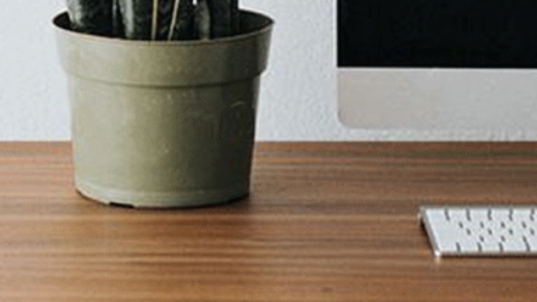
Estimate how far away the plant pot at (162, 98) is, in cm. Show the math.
Opposite edges: (54, 33), (272, 33)
Actual span ≈ 19.1 cm
Apparent span = 272 - 54 = 218 px
Focal length ≈ 2930 px
Distance from the camera = focal length × actual span / apparent span = 2930 × 19.1 / 218 = 256.7 cm
